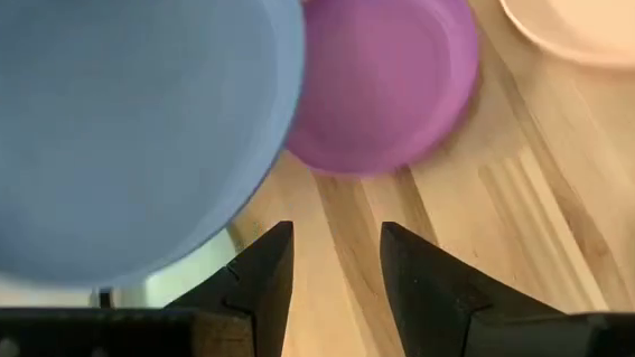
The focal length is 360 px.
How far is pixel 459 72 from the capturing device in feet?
0.949

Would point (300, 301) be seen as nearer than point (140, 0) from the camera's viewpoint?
No

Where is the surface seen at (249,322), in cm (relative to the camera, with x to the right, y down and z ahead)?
(-1.0, 2.1, 5.3)

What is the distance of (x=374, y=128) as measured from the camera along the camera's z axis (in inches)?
12.76

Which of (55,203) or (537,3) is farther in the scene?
(537,3)

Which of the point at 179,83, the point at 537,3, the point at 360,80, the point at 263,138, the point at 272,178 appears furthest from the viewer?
the point at 272,178

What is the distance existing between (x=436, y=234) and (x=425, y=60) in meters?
0.147

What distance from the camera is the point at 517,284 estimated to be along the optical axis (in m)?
0.265

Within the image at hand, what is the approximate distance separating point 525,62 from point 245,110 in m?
0.235

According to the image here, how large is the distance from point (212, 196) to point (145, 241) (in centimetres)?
3.6

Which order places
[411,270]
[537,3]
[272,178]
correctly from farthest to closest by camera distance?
[272,178] → [537,3] → [411,270]

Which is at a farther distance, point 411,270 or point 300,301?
point 300,301

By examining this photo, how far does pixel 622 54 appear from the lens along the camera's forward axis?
25.0 centimetres

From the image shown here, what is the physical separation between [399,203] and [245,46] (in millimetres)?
196

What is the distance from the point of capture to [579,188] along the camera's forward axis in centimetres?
25.6

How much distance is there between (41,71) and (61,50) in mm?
15

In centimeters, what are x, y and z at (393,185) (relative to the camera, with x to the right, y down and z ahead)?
(6.6, 0.6, 31.6)

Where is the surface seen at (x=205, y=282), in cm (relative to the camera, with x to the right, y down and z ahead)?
(-2.1, 1.9, 6.6)

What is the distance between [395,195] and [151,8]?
22.6 cm

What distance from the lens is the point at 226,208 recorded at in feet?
0.502

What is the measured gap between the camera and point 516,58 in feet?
0.933

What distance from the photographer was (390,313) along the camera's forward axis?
0.303 metres

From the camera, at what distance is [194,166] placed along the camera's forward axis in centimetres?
16.6
